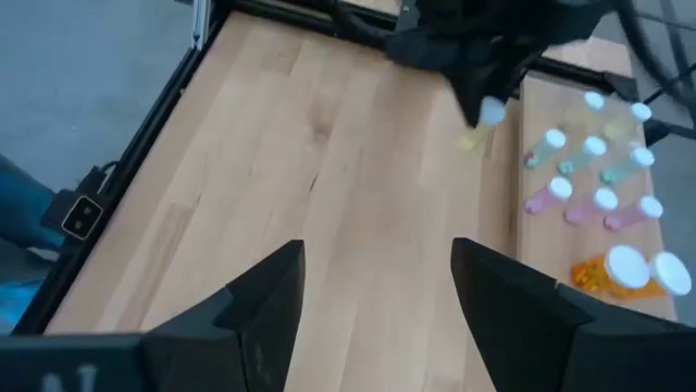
1. Would you need to subtract from the white cap at (x=670, y=273)'s x-coordinate to reach the centre's x?
yes
2. If the hand sits mid-frame, which side of it, left or right, has more room to spare because of the white cap at (x=670, y=273)?
left
3. Taking the gripper as zero, is the bottle at (x=551, y=142)'s sideways error toward the camera's right or left?
right
4. In a selfie-style mirrored version of this photo, is the bottle at (x=551, y=142) on the left side?
yes
